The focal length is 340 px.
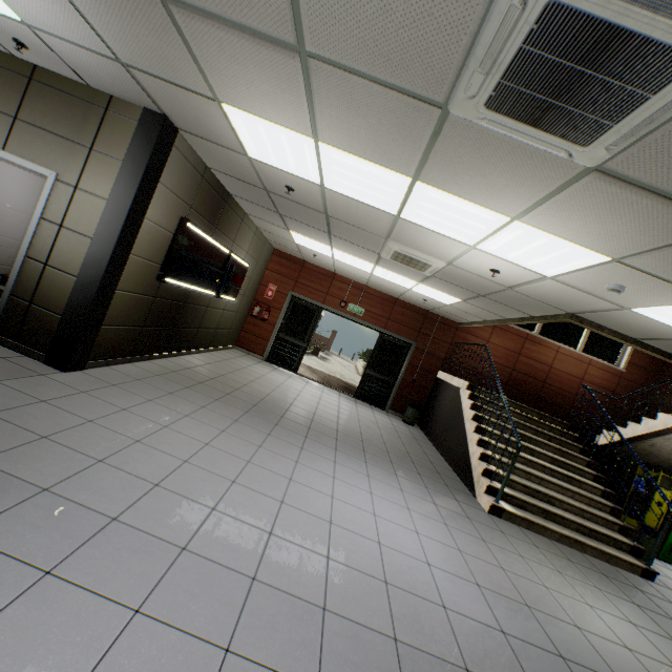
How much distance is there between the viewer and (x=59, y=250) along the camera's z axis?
405cm

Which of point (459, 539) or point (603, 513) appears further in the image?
point (603, 513)

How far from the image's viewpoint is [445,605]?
2.70m

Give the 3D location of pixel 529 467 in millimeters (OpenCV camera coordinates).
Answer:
(3617, 2460, 6273)

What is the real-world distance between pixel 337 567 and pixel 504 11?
349 centimetres

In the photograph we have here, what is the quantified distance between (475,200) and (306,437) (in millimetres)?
3923

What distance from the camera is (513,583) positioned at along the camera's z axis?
11.3ft

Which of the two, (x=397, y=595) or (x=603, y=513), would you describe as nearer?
(x=397, y=595)

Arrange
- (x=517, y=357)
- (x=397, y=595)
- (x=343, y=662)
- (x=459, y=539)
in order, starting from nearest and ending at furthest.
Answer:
1. (x=343, y=662)
2. (x=397, y=595)
3. (x=459, y=539)
4. (x=517, y=357)

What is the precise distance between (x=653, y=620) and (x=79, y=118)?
8.98m

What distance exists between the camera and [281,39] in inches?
84.0

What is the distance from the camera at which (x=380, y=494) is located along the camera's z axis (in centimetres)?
427

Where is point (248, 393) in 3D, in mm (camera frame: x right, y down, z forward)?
(-1632, 1065, 6254)

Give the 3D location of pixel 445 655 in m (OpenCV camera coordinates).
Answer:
(0.72, 2.11, 2.22)

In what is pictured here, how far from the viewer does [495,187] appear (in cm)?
276

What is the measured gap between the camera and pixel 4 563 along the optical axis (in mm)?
1686

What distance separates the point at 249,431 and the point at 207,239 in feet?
11.5

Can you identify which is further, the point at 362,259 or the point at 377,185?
the point at 362,259

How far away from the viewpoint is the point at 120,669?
146 centimetres

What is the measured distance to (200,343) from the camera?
25.1ft

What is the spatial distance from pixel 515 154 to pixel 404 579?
3384mm

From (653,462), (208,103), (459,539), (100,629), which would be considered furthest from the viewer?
(653,462)

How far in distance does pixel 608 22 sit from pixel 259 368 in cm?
848
